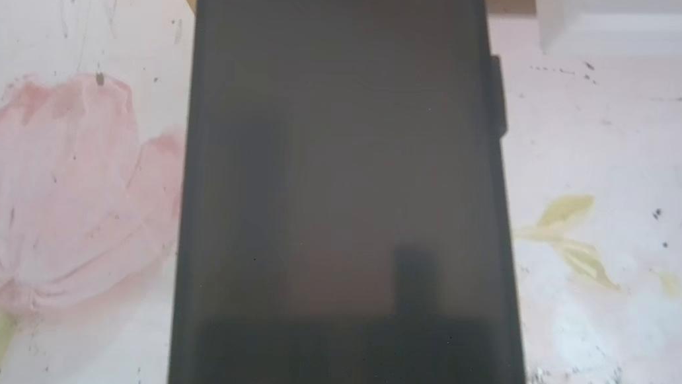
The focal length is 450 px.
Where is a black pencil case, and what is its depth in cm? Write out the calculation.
Pixel: (349, 127)
Opposite edges: (185, 181), (503, 181)
Size in pixels = 503 - 185 = 318 px
Real size ~ 6.6 cm
Depth = focal length * real size / size in pixels = 450 * 6.6 / 318 = 9.3 cm
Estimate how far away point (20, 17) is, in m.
0.23
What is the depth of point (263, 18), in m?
0.10
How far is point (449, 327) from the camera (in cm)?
8.5
